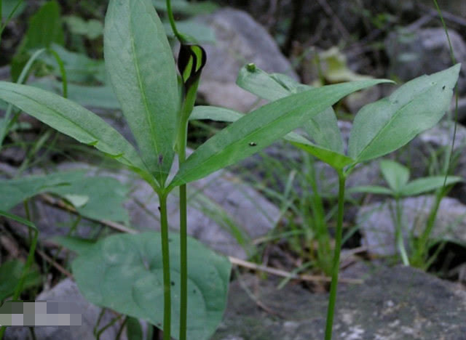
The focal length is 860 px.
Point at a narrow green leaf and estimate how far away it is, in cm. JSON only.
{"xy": [261, 130], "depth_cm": 28.1}
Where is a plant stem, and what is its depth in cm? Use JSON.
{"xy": [400, 234], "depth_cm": 45.2}
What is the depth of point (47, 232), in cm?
46.4
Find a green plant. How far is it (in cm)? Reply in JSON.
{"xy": [404, 190], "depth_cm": 45.4}
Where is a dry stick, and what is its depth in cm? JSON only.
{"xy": [287, 274], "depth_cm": 45.3}
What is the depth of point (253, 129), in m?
0.282
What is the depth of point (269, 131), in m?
0.279
